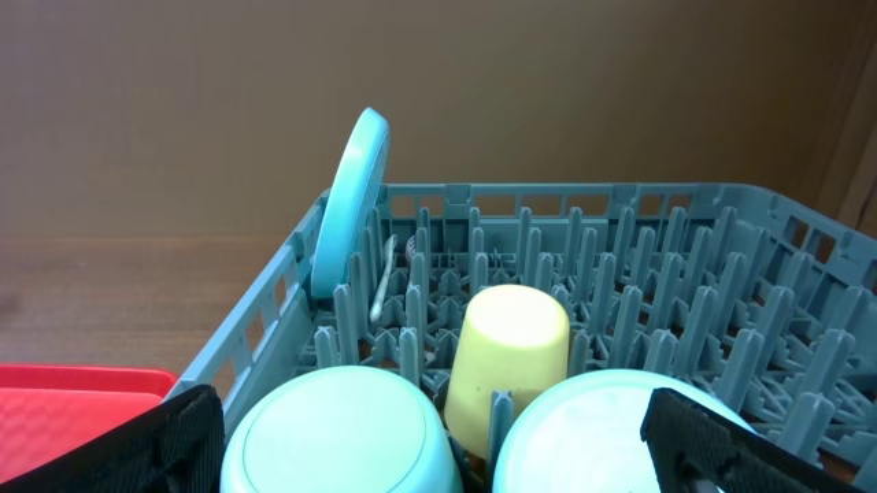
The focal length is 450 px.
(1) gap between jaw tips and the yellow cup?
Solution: about 141 millimetres
